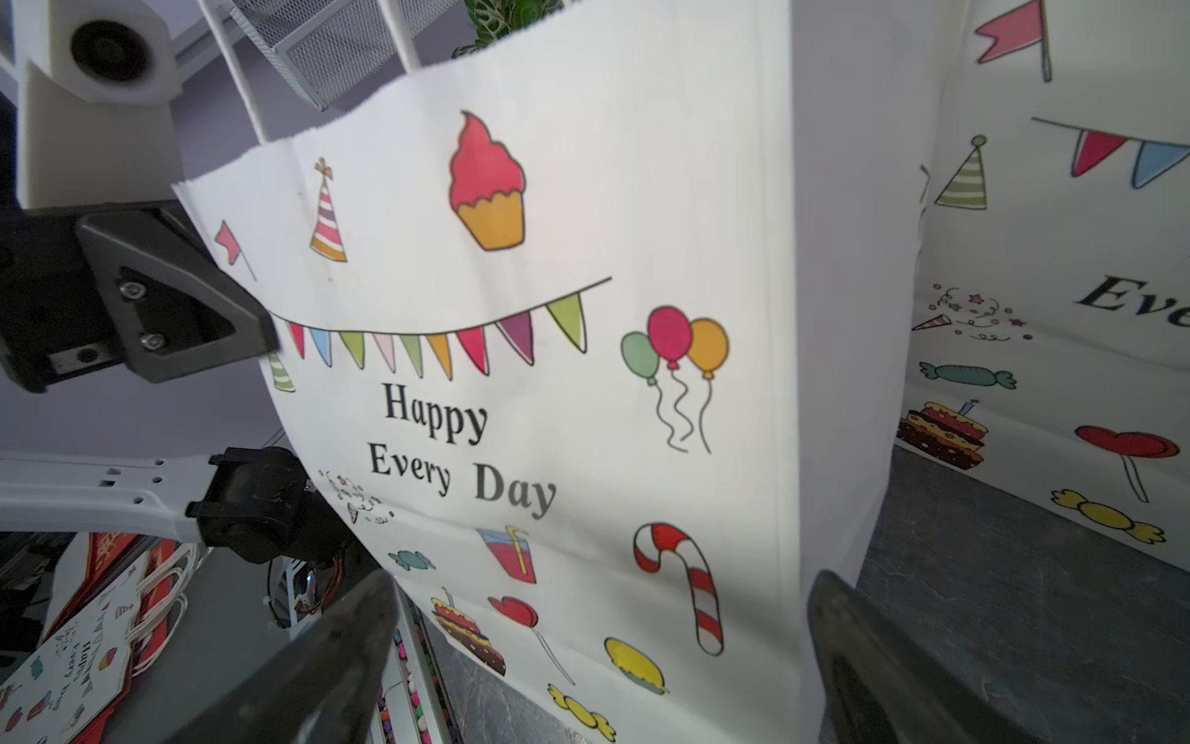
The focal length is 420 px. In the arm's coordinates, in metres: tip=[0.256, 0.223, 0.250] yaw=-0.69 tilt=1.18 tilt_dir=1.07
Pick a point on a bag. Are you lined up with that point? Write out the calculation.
Bag: pixel (548, 386)
Spot straight below the gripper: (656, 627)
Gap right in the image ≈ -0.002 m
Gap up in the image ≈ 0.039 m
Image right, in the arm's axes = (cos(yaw), sin(yaw)) = (cos(-0.69), sin(-0.69)) = (0.771, -0.637)
Image up, in the arm's axes = (-sin(yaw), cos(yaw)) = (0.637, 0.771)
Move = gap right * image right + gap up * image up = -0.002 * (0.771, -0.637) + 0.039 * (0.637, 0.771) = (0.023, 0.031) m
Target = tip + move = (0.256, 0.223) + (0.023, 0.031) = (0.279, 0.254) m
Distance to move = sqrt(0.023^2 + 0.031^2) = 0.039 m
Lined up (within 0.02 m)? 0.039 >= 0.02, so no
